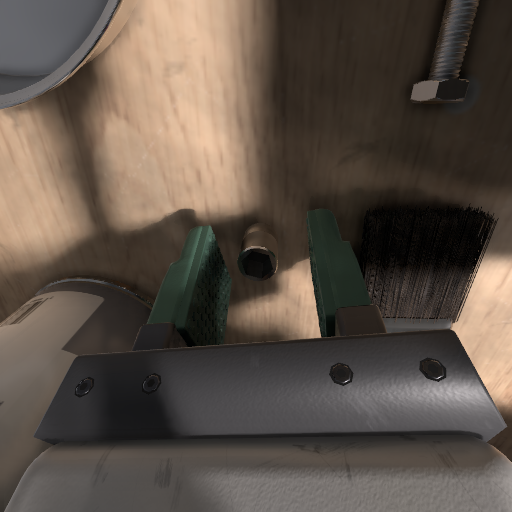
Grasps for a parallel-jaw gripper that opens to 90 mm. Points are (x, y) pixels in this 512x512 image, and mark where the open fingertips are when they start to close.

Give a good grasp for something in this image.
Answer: [[221, 237], [299, 248]]

